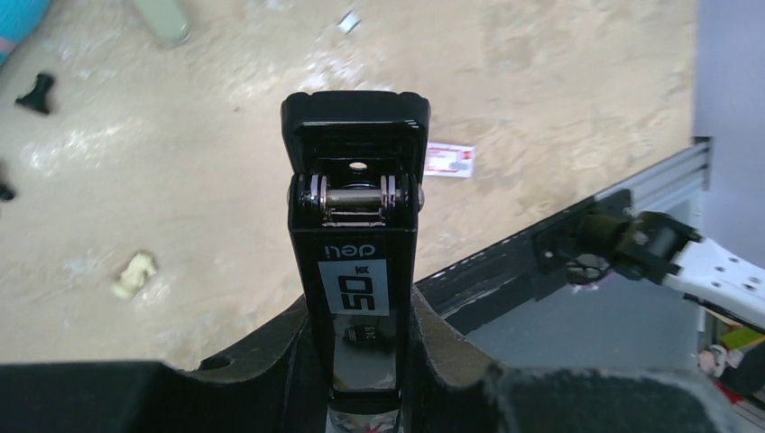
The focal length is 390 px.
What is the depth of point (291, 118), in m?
0.08
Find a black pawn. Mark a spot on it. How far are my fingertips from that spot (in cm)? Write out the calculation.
Where the fingertips would meet: at (367, 283), depth ≈ 14.8 cm
Black pawn: at (32, 101), depth ≈ 30.3 cm
Forward = object depth − fingertip depth = 30.3 − 14.8 = 15.5 cm
Right of the fingertips ≈ -27.3 cm
Down from the fingertips ≈ -11.8 cm
Total distance = √(forward² + right² + down²) = √(15.5² + (-27.3)² + (-11.8)²) = 33.5 cm
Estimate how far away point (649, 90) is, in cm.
59.1
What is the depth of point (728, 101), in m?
0.61
